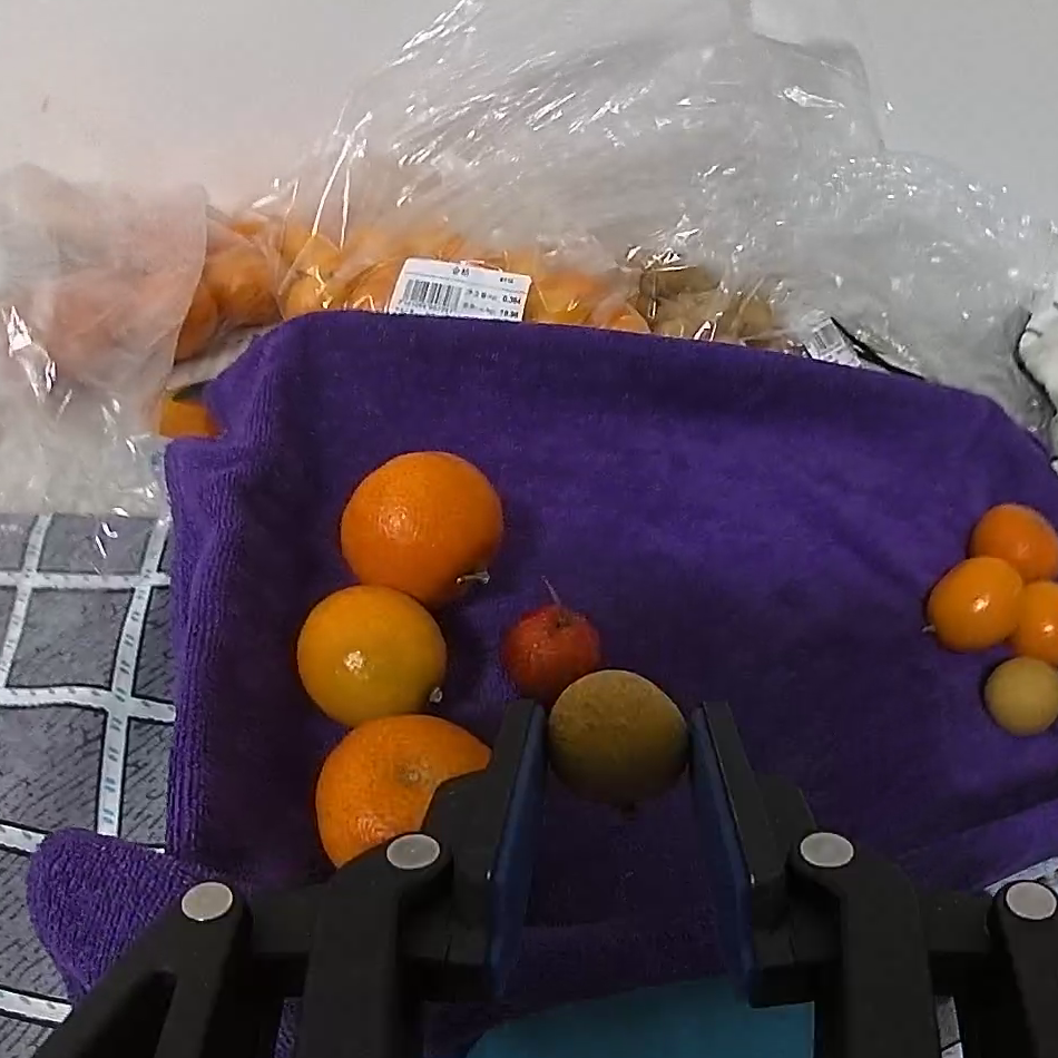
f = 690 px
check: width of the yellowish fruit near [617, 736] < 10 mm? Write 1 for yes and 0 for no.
0
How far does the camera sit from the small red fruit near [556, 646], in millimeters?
165 mm
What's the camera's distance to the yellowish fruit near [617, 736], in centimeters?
11.4 cm
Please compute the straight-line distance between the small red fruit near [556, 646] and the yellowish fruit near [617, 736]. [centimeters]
5.4 cm
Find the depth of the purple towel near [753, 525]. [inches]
9.6 in
